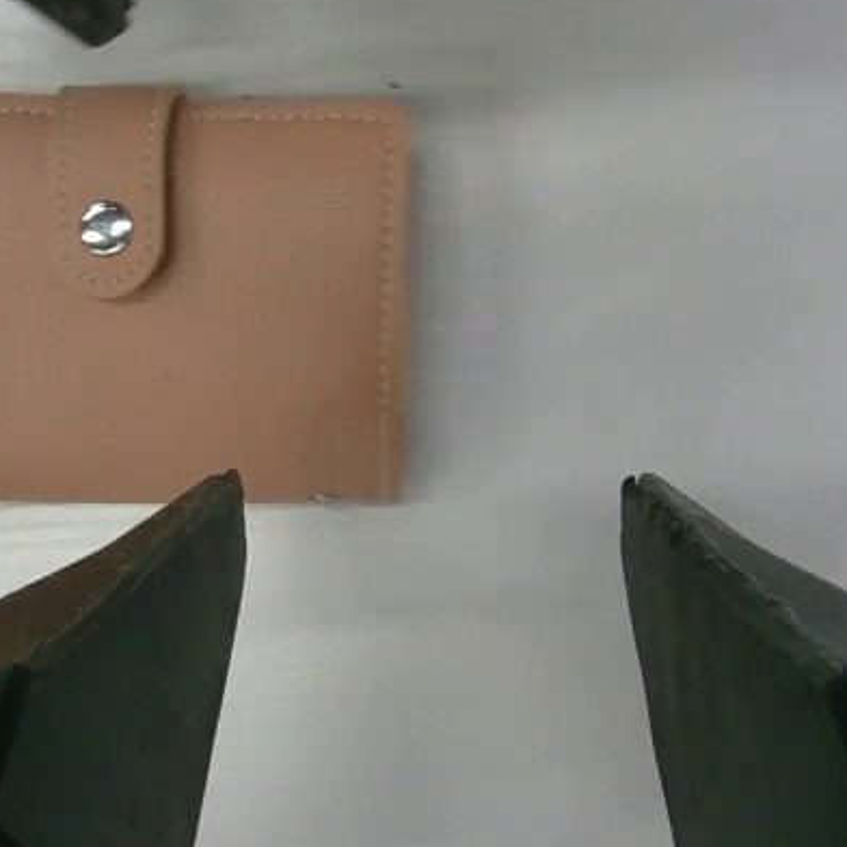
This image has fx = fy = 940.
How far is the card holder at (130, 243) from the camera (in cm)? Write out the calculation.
Physical span: about 7.8 cm
Edges: (126, 87), (126, 500)
Span in pixels = 500 - 87 = 413 px
Distance = focal length * physical span / span in pixels = 940 * 7.8 / 413 = 17.8 cm
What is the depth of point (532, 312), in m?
0.194
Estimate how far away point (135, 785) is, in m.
0.096
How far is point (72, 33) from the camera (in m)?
0.147
